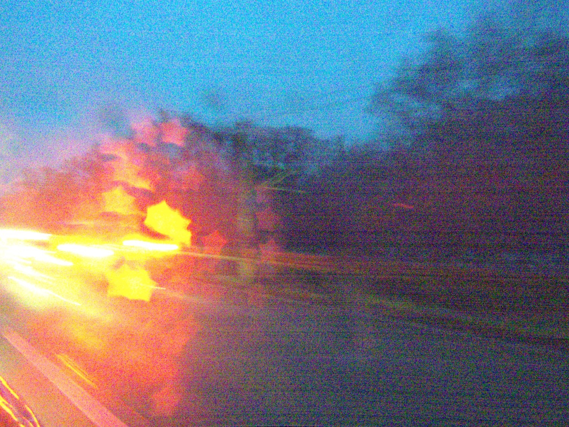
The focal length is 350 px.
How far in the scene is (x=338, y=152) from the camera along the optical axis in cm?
5468

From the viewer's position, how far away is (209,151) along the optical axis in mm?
46954

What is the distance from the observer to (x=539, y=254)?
2840 centimetres

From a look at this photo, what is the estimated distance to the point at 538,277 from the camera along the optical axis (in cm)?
446

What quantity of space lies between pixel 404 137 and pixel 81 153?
196 ft

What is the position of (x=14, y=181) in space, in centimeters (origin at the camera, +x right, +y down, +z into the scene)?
(-5862, -672, 7702)

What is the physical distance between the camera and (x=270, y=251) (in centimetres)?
755

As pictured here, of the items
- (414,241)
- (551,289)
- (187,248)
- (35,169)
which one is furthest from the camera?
(35,169)

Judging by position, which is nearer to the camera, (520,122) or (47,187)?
(520,122)

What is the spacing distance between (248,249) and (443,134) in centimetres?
2829

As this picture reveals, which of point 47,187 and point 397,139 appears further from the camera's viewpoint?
point 47,187

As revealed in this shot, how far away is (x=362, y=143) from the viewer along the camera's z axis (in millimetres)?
45287

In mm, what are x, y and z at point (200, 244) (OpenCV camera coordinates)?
(-1437, 522, 6095)

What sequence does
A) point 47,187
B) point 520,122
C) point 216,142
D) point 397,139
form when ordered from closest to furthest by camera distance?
point 520,122
point 397,139
point 216,142
point 47,187

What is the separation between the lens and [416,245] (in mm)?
29582

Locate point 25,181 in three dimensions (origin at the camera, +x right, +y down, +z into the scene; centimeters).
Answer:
(-5747, -693, 7881)

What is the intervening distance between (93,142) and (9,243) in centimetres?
4560

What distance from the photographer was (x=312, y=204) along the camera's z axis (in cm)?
3830

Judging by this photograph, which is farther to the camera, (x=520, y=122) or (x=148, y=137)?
(x=148, y=137)

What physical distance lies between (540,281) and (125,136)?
5668 cm

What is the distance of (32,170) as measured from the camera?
258 feet

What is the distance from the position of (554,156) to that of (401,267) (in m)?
30.6

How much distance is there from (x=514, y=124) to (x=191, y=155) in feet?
115
